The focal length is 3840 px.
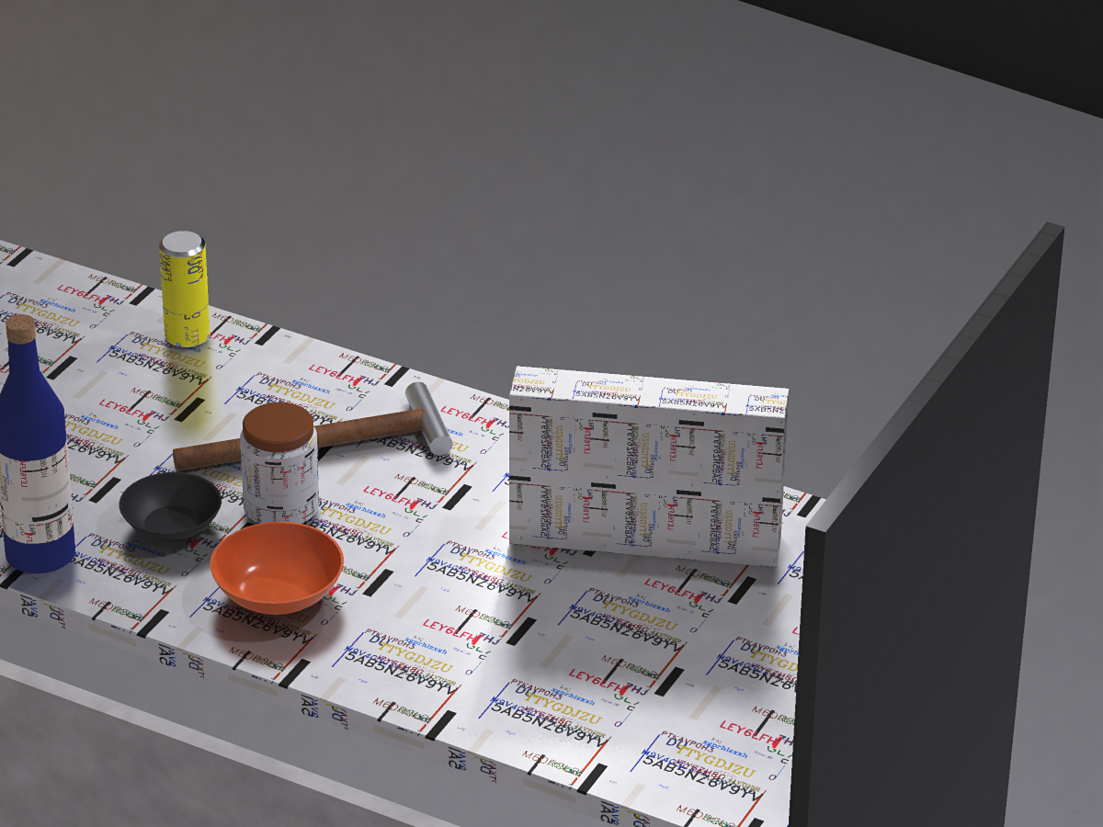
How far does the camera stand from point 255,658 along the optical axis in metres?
4.018

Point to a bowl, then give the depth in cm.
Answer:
[170,505], 422.6 cm

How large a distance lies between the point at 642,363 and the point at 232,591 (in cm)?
210.1

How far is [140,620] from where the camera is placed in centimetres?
406.8

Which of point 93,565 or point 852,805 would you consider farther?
point 93,565

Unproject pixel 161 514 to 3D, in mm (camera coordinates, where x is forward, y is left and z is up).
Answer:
(4214, 428, -111)

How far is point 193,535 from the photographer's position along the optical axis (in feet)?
13.683

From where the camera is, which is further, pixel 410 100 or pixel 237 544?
pixel 410 100

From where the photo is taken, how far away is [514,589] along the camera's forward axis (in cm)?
411.6

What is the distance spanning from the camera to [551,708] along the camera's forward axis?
3955 millimetres

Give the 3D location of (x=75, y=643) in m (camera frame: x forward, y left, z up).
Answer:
(5.527, 0.685, -0.332)

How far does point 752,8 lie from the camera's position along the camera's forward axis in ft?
23.120

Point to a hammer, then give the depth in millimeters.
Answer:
(342, 432), 4313 millimeters

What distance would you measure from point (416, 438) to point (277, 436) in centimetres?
24.6

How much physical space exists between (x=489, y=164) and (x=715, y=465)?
257.6 centimetres

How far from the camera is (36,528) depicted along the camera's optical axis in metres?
4.098

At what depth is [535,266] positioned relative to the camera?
6.339 metres

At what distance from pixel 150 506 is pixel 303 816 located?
67.2cm
